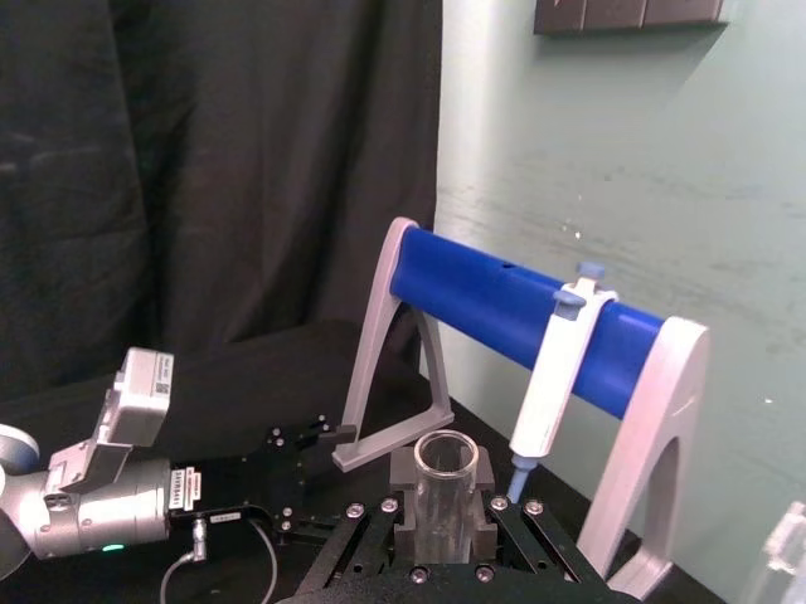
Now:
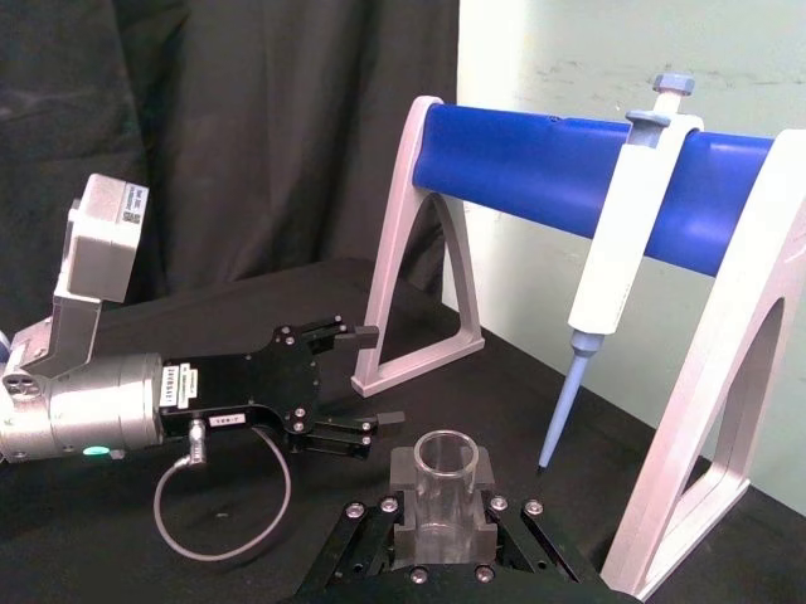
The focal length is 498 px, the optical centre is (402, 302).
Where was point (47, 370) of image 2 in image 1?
[80, 489]
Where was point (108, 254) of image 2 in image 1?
[145, 419]
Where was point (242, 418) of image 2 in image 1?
[238, 515]
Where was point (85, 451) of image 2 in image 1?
[104, 548]
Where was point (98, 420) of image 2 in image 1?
[118, 525]
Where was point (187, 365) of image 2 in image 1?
[191, 468]
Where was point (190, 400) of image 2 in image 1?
[195, 502]
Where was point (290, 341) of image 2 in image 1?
[280, 442]
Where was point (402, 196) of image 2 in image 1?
[380, 304]
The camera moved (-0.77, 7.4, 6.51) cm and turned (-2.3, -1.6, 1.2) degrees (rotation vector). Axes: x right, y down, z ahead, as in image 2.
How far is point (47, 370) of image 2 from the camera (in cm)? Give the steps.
In image 1: (80, 489)
Lens distortion: small
With the camera's turn undone = (80, 489) rotated by (2.3, 1.6, -1.2) degrees = (107, 470)
Shift in y = 470 - 370 = 100 px
Pixels from centre = 470 - 302 = 168 px
Depth = (focal length · move down - pixels from centre · move ahead) / shift = (498 · 7.4 - 168 · 6.51) / 100 = (3685.2 - 1093.68) / 100 = 2591.52 / 100 = 25.9 cm
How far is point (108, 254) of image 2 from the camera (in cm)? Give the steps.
In image 1: (145, 419)
Lens distortion: small
With the camera's turn undone = (145, 419) rotated by (2.3, 1.6, -1.2) degrees = (167, 402)
Shift in y = 402 - 254 = 148 px
Pixels from centre = 402 - 302 = 100 px
Depth = (focal length · move down - pixels from centre · move ahead) / shift = (498 · 7.4 - 100 · 6.51) / 148 = (3685.2 - 651) / 148 = 3034.2 / 148 = 20.5 cm
